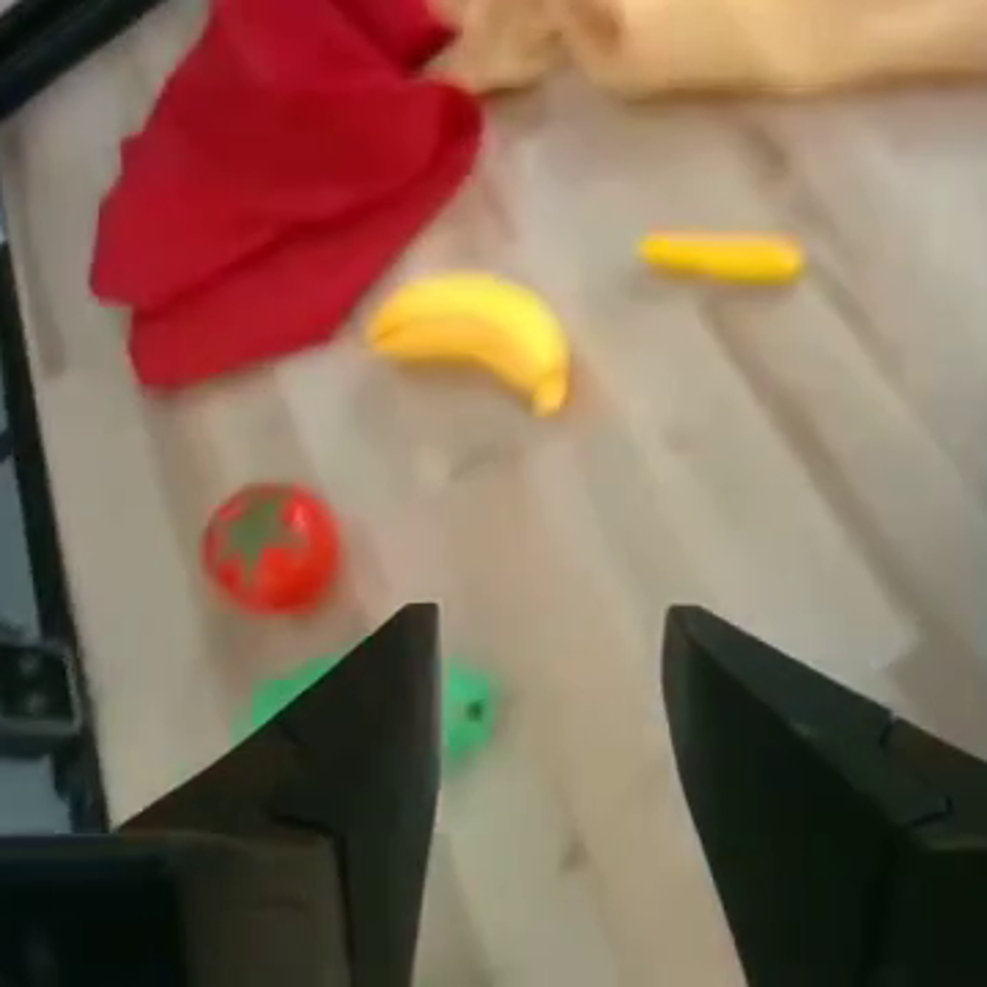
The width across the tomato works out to 5.3 centimeters.
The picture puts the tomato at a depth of 34.6 centimeters.
